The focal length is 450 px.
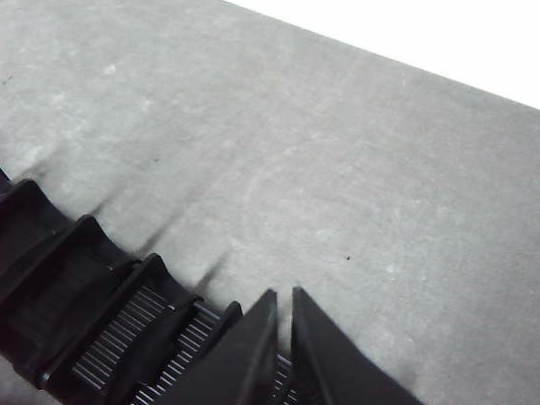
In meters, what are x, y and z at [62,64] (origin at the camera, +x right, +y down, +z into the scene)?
(-0.257, -0.172, 0.562)

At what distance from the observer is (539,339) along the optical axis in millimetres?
362

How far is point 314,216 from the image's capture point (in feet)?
1.419

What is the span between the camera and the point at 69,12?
62.7 centimetres

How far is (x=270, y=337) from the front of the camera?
98 mm

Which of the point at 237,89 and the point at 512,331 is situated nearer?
the point at 512,331

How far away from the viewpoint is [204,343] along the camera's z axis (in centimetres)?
29.4

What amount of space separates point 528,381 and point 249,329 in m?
0.339

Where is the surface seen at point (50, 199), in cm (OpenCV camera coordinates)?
(-21.4, -0.3, 44.4)

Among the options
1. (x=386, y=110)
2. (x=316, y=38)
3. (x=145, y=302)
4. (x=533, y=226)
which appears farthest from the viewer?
(x=316, y=38)

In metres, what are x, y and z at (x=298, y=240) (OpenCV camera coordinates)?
(0.027, 0.036, 0.418)

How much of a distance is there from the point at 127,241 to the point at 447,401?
0.978ft

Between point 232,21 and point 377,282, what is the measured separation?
41.7 cm

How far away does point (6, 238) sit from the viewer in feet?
1.271

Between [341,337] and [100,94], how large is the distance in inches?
20.13

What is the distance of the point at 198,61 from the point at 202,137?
0.132 meters

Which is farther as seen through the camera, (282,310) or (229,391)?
(282,310)

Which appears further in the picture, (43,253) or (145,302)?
(145,302)

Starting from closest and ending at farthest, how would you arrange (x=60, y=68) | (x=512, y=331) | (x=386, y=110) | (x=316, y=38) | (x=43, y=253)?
(x=43, y=253), (x=512, y=331), (x=386, y=110), (x=60, y=68), (x=316, y=38)

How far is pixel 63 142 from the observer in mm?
487

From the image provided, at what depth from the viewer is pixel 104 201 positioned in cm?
44.3

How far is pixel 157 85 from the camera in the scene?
1.773ft

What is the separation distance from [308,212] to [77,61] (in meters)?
0.358
